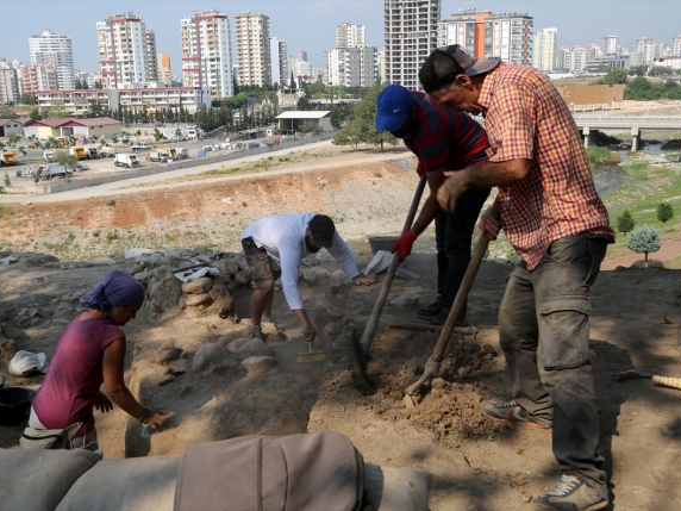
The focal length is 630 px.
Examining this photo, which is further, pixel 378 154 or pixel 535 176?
pixel 378 154

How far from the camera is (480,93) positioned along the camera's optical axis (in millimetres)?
2568

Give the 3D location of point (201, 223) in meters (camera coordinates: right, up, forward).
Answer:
(-6.10, 1.41, 27.61)

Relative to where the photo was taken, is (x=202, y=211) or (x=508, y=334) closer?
(x=508, y=334)

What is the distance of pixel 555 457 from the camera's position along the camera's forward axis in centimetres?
260

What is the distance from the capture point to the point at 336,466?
1.99 m

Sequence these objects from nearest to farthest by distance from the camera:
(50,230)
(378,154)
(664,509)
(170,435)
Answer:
(664,509)
(170,435)
(50,230)
(378,154)

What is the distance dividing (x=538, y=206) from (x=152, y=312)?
4.73 metres

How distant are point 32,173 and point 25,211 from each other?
12.1 metres

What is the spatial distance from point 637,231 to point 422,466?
15.3m

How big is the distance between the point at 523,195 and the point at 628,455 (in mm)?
1172

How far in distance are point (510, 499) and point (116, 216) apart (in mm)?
26782

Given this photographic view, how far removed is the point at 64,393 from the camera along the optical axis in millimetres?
3117

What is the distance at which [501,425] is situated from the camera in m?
2.96

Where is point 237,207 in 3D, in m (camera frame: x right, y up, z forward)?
(-4.76, 2.20, 29.00)

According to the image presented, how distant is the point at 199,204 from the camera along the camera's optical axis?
28.6 meters

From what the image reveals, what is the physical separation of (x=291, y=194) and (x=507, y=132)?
28.8 metres

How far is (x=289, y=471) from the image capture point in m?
1.95

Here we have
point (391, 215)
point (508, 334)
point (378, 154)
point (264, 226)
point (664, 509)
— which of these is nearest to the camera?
point (664, 509)

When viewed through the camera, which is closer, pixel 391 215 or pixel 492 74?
pixel 492 74

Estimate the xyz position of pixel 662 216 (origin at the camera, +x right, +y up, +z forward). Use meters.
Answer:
(10.56, 1.29, 20.59)

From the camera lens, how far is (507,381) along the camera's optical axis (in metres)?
3.41

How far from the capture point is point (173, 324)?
5949mm
